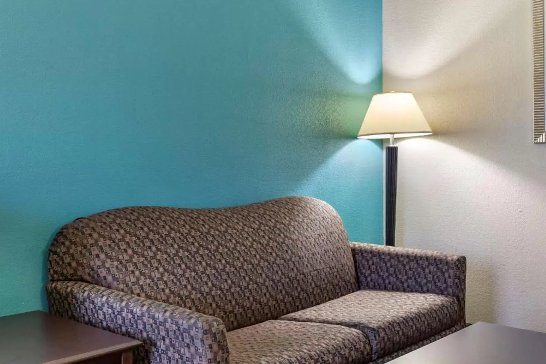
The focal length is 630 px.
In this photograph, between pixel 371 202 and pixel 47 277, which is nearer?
pixel 47 277

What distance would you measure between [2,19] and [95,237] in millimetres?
772

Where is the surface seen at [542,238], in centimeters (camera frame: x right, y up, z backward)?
(133, -28, -316)

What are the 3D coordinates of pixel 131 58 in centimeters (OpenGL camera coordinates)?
(-54, 47, -241)

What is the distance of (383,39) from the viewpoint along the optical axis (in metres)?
3.73

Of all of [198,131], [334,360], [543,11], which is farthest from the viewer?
[543,11]

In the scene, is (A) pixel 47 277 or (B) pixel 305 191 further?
(B) pixel 305 191

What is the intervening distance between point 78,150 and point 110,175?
0.16 m

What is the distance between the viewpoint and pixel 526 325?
322cm

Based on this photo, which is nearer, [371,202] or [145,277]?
[145,277]

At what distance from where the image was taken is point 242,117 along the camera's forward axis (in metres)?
2.88

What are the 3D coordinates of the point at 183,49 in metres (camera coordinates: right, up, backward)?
(-0.37, 0.55, -2.60)

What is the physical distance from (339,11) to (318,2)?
0.18 meters

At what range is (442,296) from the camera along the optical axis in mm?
2727

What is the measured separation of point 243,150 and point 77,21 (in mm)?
959

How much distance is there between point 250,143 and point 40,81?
1.06 meters

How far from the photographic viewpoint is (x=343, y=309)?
8.36ft

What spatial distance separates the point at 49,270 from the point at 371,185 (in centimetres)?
204

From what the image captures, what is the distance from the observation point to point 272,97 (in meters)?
3.03

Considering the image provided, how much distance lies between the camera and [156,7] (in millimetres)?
2503

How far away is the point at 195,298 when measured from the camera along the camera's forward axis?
7.36 ft

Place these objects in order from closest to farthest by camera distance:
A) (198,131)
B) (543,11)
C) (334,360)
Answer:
1. (334,360)
2. (198,131)
3. (543,11)

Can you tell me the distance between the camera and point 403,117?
3.19 meters
